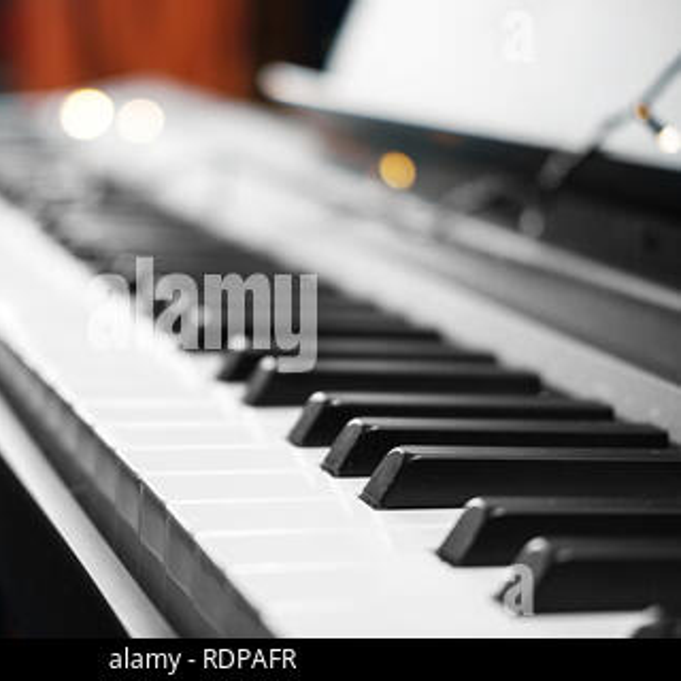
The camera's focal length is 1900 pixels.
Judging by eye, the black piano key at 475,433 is 19.4 inches from the camera.
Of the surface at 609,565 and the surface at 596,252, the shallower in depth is the surface at 609,565.
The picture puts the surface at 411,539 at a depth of 17.0 inches.
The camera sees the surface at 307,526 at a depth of 17.2 inches.
